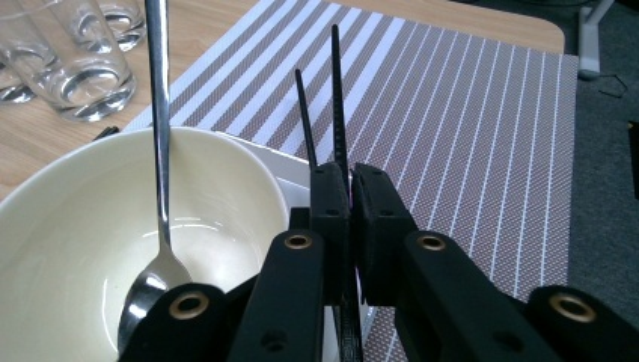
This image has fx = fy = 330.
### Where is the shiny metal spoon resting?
in the cream bowl

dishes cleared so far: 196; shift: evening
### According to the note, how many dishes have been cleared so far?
So far, 196 dishes have been cleared.

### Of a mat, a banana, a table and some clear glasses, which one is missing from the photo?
banana

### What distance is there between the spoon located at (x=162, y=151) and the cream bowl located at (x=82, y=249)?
~6.1 centimetres

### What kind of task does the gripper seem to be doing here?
handling tableware

